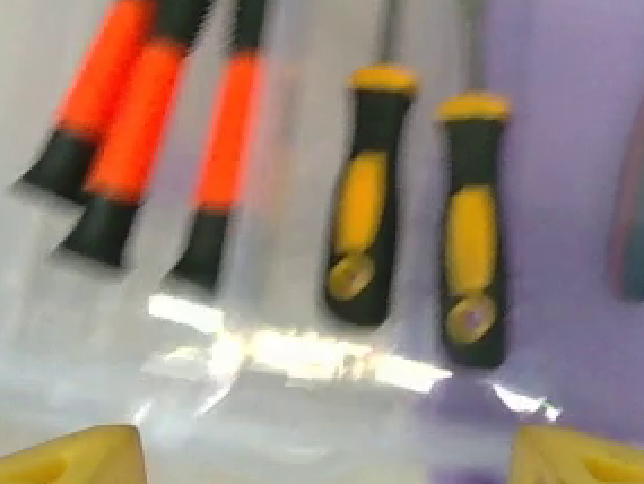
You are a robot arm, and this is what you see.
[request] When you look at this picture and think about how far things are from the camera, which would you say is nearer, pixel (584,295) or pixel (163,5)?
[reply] pixel (163,5)
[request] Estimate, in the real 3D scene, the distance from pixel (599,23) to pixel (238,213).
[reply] around 0.160 meters
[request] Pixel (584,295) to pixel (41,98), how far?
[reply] around 0.207 meters
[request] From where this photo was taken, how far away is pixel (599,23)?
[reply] around 0.276 meters
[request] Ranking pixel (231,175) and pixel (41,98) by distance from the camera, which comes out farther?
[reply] pixel (41,98)
